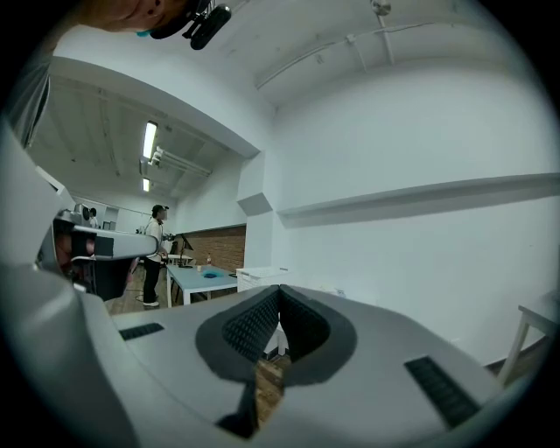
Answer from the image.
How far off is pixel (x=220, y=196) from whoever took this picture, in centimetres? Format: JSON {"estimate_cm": 208.7}
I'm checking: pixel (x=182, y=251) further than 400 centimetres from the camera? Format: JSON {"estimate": false}
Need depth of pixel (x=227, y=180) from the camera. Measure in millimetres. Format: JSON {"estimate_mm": 2055}
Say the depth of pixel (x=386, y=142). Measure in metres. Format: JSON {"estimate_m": 0.708}
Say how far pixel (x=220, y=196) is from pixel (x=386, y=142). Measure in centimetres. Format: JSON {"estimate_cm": 224.1}
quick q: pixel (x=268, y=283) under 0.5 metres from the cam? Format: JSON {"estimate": false}
